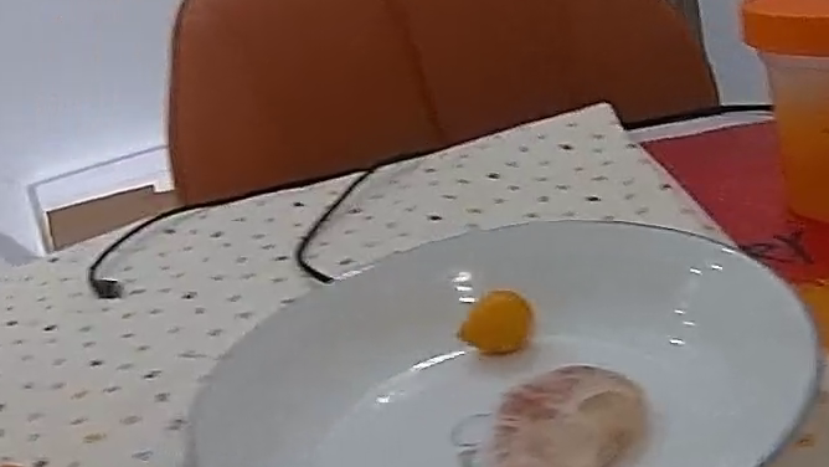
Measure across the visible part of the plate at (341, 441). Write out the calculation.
Physical span ≈ 19.8 cm
Edges: (187, 452), (820, 365)
Apparent span = sqrt((820 - 187)^2 + (452 - 365)^2) = 639 px
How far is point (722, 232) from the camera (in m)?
0.420
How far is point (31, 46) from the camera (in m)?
1.712
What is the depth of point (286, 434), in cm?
33.1
